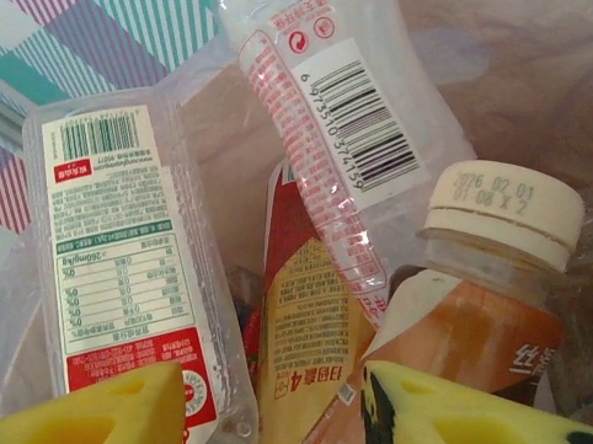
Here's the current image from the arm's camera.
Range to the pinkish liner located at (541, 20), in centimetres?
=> It's about 14.8 centimetres away.
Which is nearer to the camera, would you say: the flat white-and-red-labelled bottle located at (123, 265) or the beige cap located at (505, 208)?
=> The beige cap is the nearer one.
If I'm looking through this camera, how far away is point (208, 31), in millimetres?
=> 313 millimetres.
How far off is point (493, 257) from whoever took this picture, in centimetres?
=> Roughly 10.5 centimetres.
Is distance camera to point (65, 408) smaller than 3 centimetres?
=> No.
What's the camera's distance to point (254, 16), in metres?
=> About 0.147 metres.
